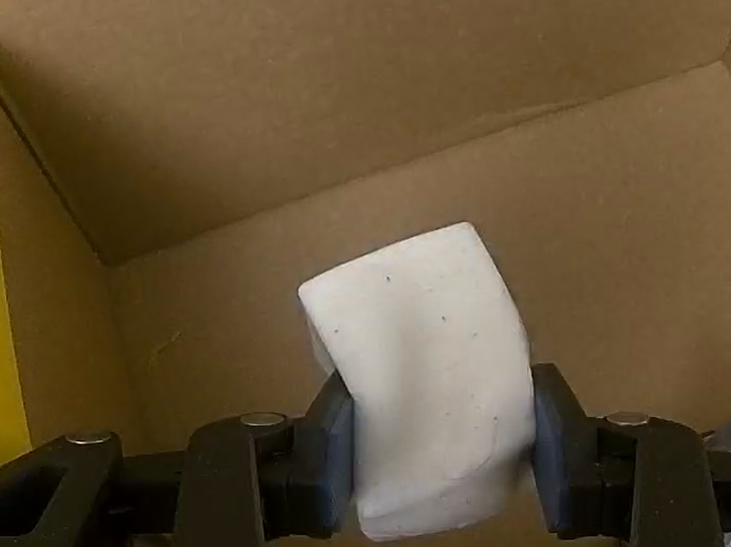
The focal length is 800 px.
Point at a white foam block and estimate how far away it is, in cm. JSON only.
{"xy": [417, 323], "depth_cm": 14.1}
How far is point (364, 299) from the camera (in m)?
0.145
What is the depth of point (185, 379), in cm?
21.8
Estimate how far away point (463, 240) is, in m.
0.154
